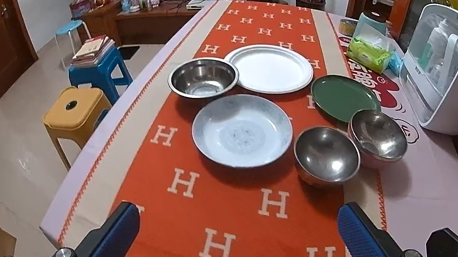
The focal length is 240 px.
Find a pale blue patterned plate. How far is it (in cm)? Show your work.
Pixel: (242, 129)
Edge pixels: (191, 131), (292, 131)
Size in the image = 292 − 191 = 101 px
Real size ≈ 18.0 cm
Distance = focal length × real size / size in the image = 240 × 18.0 / 101 = 42.8 cm
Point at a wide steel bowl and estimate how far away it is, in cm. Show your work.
Pixel: (203, 76)
Edge pixels: (168, 81), (238, 75)
Size in the image = √((238 − 168)² + (81 − 75)²) = 70 px
Real size ≈ 15.4 cm
Distance = focal length × real size / size in the image = 240 × 15.4 / 70 = 52.8 cm
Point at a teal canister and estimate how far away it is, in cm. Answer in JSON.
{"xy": [370, 22], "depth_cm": 63.1}
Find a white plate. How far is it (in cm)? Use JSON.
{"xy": [271, 68], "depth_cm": 60.0}
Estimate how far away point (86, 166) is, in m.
0.393
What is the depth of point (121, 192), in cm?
36.2
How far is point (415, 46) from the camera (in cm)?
49.8
